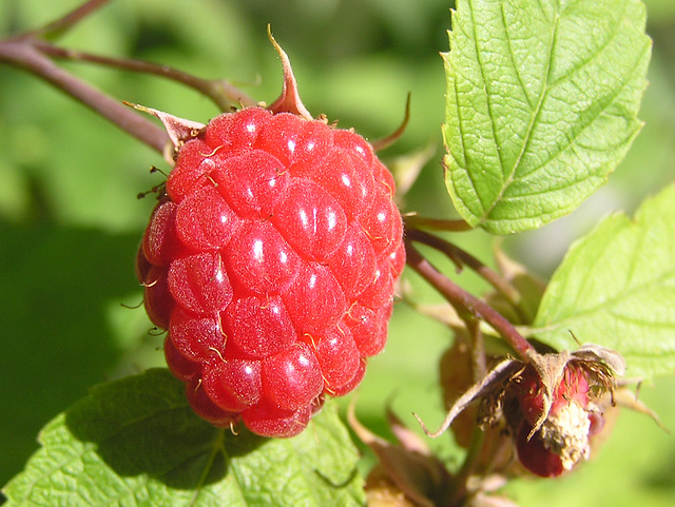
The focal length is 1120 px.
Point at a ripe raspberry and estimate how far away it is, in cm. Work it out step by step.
Position in the image: (270, 264)
Endpoints: (254, 431), (283, 55)
Span in the image = sqrt((283 - 254)^2 + (431 - 55)^2) = 377 px
Physical span ≈ 2.4 cm
Distance from the camera = focal length * physical span / span in the image = 1120 * 2.4 / 377 = 7.1 cm
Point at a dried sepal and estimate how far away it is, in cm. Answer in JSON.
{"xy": [476, 393], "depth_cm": 7.5}
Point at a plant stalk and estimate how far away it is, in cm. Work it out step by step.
Position in the image: (466, 300)
Endpoints: (405, 250), (533, 350)
Span in the image = sqrt((533 - 405)^2 + (350 - 250)^2) = 162 px
Physical span ≈ 1.2 cm
Distance from the camera = focal length * physical span / span in the image = 1120 * 1.2 / 162 = 8.3 cm
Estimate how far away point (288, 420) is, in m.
0.074
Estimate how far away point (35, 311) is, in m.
0.109
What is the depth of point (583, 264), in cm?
8.6
